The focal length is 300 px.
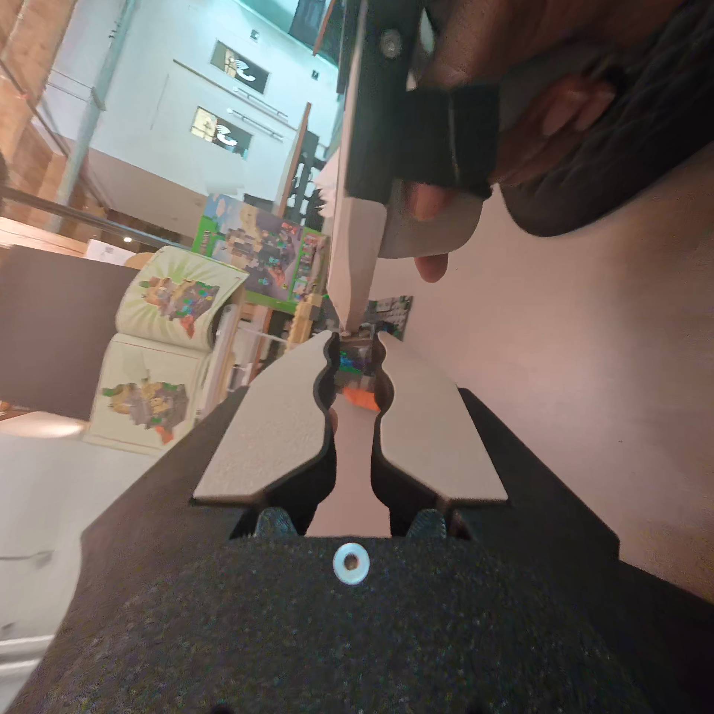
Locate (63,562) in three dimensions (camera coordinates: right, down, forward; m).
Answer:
(-3.600, 2.515, 3.673)

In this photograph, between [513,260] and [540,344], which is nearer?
[540,344]

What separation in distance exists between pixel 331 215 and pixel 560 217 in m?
0.567

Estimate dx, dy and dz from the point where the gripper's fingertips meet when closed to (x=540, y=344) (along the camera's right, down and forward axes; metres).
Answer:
(0.113, 0.002, 0.039)

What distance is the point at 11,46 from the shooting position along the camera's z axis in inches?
119.29

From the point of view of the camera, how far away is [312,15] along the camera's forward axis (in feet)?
9.488

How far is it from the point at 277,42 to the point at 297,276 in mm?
6535

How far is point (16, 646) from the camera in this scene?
3331 millimetres

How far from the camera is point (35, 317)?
1.792ft

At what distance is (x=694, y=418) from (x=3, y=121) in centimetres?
519.7

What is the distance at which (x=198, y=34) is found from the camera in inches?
171.58

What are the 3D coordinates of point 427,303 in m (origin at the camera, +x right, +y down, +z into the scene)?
(0.070, -0.053, 0.296)

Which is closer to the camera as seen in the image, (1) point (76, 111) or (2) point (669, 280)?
(2) point (669, 280)

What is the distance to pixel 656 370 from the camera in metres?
0.132

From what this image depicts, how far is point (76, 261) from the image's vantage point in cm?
56.2

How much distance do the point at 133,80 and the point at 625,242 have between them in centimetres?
614.7

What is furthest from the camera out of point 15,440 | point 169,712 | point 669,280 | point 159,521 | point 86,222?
point 15,440

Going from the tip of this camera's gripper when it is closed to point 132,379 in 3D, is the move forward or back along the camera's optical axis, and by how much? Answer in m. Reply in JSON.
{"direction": "forward", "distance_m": 0.379}

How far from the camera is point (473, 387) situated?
22.0cm

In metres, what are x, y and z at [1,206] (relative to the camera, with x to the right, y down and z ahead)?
(-1.570, -0.662, 1.322)

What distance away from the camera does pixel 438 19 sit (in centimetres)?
9.5

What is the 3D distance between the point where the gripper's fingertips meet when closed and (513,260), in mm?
148

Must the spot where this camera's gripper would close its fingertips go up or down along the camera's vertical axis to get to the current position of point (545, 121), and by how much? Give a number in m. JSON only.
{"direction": "up", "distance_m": 0.076}

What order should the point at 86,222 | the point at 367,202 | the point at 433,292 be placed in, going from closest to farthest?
the point at 367,202 < the point at 433,292 < the point at 86,222

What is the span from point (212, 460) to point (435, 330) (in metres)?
0.237

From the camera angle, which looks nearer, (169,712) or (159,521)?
(169,712)

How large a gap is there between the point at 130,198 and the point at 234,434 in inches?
247.93
